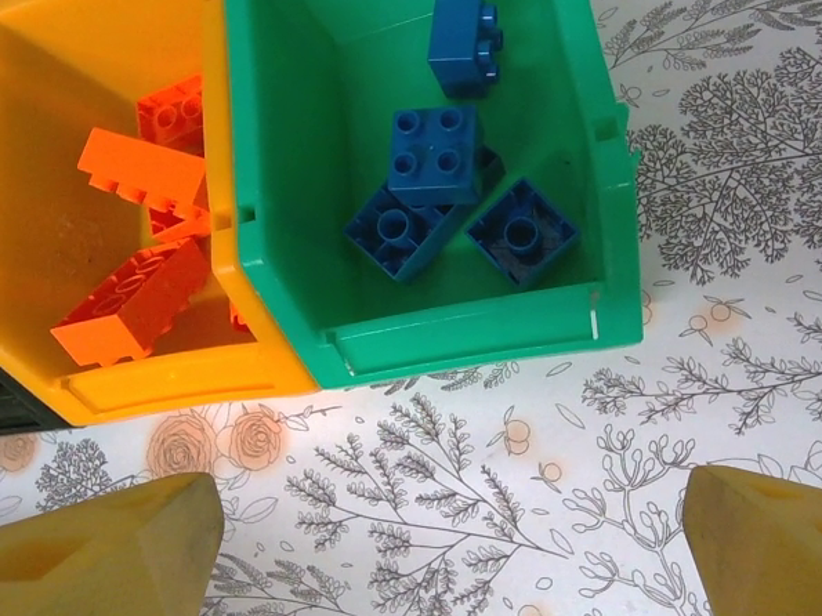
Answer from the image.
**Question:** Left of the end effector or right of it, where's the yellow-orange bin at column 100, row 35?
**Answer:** left

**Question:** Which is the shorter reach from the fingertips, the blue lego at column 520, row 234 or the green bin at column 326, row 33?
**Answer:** the blue lego

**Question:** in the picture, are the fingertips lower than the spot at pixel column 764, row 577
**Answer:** no

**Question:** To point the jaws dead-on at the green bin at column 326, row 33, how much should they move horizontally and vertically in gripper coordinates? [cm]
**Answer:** left: 5.5 centimetres / up: 7.4 centimetres

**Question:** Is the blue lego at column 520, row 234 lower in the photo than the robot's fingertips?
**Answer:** no

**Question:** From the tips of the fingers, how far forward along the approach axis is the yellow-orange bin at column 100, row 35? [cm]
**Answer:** 19.3 centimetres

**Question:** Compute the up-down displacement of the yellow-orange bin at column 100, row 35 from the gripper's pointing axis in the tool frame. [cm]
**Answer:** up: 7.4 centimetres

